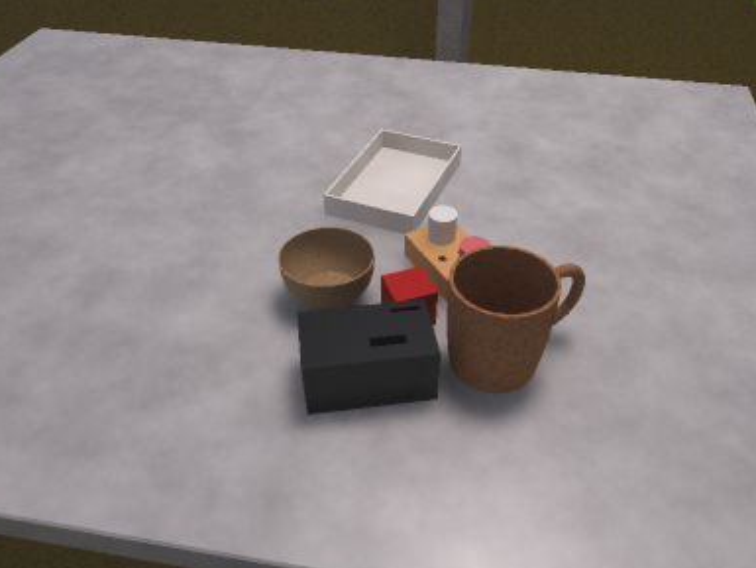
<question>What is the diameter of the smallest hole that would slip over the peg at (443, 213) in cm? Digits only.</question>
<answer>2.6</answer>
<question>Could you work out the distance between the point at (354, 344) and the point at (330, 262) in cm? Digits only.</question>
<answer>15.0</answer>
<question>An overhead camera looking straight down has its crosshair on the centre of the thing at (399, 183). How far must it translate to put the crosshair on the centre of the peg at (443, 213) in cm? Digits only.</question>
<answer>12.7</answer>
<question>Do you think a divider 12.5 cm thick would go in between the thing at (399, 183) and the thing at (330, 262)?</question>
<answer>no</answer>
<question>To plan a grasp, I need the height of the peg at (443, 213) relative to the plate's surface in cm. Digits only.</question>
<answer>2.5</answer>
